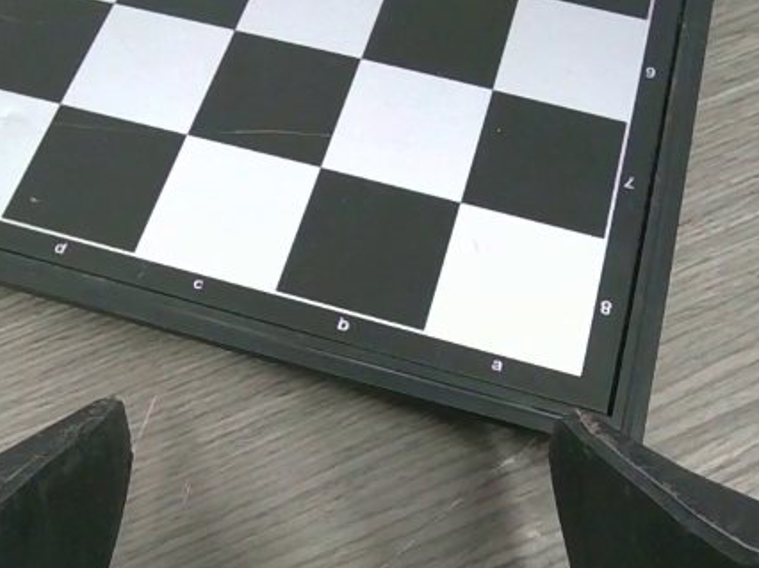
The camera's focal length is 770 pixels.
how far is the hand from the chessboard @ (182, 107) at the finger tips
Answer: 10.1 cm.
